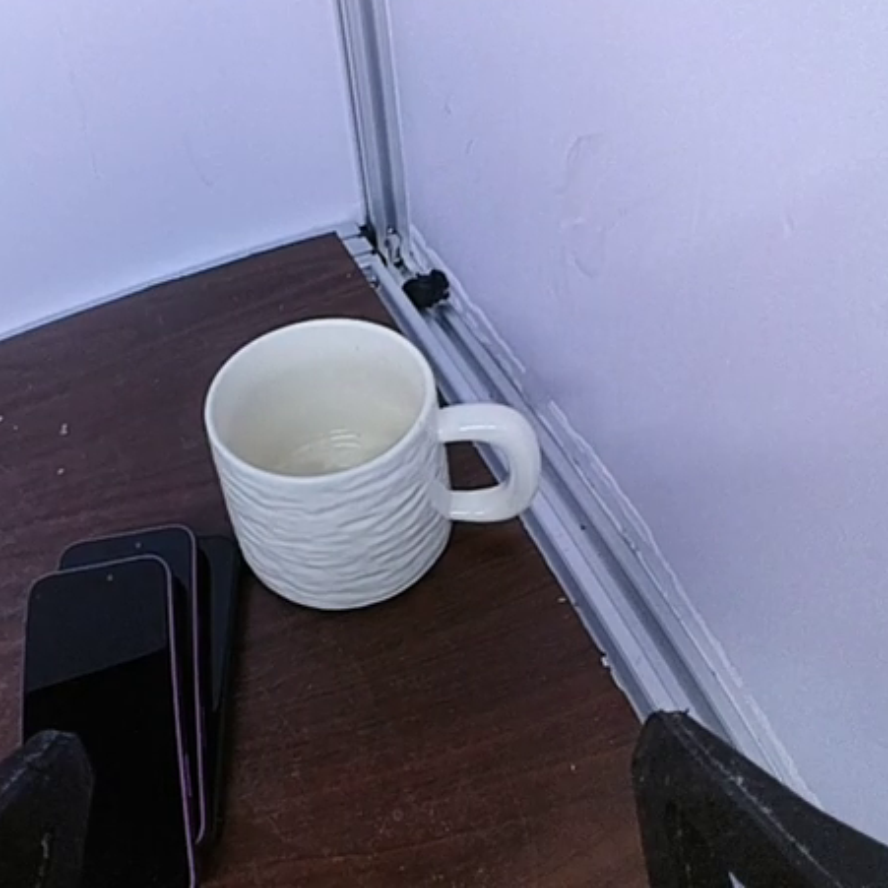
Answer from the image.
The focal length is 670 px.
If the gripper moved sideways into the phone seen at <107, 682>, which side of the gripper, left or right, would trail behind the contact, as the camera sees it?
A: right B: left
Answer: A
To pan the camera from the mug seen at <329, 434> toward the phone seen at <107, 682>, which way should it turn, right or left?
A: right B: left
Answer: B
